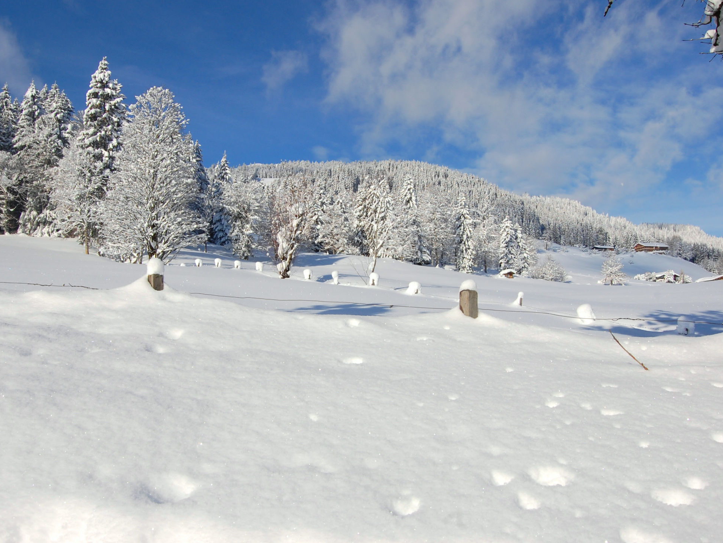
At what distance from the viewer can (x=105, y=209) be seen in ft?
62.5

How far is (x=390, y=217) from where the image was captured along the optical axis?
122 ft

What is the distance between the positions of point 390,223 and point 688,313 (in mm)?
22800

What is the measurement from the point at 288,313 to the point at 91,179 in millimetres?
27575

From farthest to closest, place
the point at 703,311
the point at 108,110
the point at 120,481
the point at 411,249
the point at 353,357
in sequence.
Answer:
the point at 411,249, the point at 108,110, the point at 703,311, the point at 353,357, the point at 120,481

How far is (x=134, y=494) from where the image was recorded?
80.2 inches

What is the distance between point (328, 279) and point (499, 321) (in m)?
19.7

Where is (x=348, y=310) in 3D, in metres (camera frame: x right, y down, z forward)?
(-0.26, 0.79, 8.06)

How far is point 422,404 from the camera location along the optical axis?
3237mm

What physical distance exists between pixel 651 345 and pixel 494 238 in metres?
60.9

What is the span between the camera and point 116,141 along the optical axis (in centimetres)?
2678

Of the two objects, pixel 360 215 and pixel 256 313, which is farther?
pixel 360 215

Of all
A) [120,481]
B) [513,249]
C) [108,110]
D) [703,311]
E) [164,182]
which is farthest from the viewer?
[513,249]

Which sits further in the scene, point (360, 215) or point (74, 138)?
point (360, 215)

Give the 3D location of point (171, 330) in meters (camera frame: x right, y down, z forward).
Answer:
(-2.04, 0.63, 4.25)

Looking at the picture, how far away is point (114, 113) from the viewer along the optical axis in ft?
90.3

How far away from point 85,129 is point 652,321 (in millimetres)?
32644

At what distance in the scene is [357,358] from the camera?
419cm

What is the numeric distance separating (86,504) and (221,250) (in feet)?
159

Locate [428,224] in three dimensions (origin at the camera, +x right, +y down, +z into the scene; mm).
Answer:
(8295, -5867, 48679)

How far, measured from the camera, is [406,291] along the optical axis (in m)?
17.7

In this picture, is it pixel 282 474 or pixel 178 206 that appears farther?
pixel 178 206

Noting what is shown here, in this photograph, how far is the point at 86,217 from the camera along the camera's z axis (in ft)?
86.0
